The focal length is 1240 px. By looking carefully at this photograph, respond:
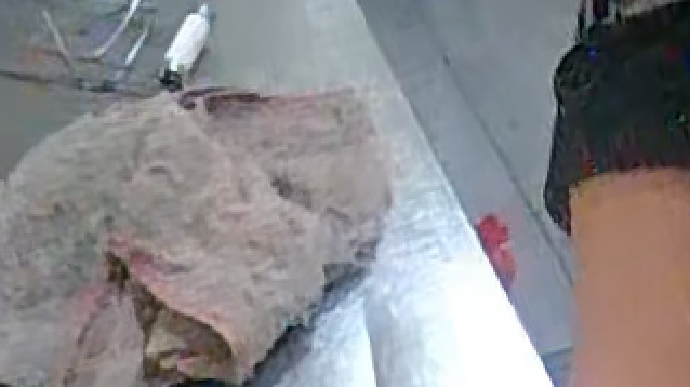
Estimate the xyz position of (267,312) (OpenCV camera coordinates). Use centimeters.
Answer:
(-3.4, 5.1, 53.7)

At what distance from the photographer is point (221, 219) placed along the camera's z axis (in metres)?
0.56

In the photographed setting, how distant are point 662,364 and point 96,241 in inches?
13.01

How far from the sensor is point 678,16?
339 mm

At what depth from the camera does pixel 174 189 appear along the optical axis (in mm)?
578

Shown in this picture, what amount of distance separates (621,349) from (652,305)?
0.53 inches

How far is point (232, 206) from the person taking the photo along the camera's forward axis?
1.852 ft

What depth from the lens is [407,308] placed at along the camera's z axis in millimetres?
566

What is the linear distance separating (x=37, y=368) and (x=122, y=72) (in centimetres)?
22.6

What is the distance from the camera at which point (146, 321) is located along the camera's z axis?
1.792ft

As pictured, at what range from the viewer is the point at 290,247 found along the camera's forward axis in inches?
21.75

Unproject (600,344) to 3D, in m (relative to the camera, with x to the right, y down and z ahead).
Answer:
(0.065, 0.039, 0.320)

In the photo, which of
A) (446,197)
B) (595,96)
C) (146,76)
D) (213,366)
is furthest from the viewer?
(146,76)

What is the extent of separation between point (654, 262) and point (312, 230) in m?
0.27

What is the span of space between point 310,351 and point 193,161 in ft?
0.35

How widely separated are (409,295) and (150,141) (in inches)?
5.68

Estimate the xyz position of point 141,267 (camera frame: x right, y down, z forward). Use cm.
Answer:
(-9.0, 3.3, 55.2)

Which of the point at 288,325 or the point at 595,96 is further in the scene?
the point at 288,325

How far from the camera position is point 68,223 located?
1.924 ft

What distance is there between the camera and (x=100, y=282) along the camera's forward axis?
22.22 inches

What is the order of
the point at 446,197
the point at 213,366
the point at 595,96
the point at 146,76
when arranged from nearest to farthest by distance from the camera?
the point at 595,96 < the point at 213,366 < the point at 446,197 < the point at 146,76

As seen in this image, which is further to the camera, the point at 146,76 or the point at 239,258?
the point at 146,76

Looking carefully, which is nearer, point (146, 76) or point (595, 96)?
point (595, 96)
